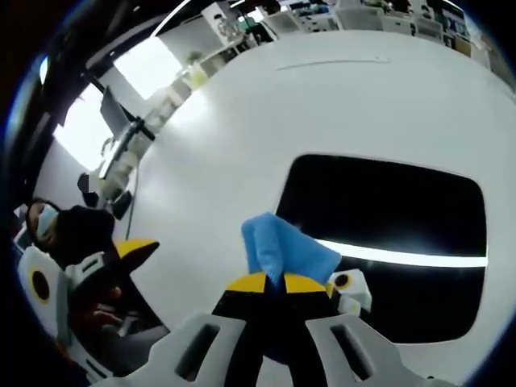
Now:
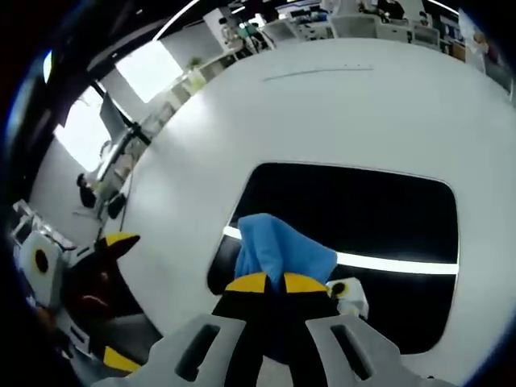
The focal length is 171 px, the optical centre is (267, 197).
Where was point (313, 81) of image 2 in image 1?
[326, 73]
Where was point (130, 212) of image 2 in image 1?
[137, 213]
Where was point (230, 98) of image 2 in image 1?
[239, 90]
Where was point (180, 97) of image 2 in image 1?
[180, 92]
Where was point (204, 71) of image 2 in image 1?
[204, 65]
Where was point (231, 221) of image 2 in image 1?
hidden
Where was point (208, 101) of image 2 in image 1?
[212, 94]
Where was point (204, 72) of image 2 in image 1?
[204, 66]
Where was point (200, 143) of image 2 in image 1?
[210, 137]
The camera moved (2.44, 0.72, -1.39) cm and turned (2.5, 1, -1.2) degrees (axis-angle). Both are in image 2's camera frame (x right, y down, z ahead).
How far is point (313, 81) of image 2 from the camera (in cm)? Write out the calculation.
Same point in image 1: (326, 73)
Lens distortion: too large to triangulate
Depth by eye ≈ 29.1 cm
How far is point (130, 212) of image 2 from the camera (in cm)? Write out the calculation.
Same point in image 1: (137, 213)
Lens distortion: too large to triangulate
Depth by eye ≈ 32.5 cm
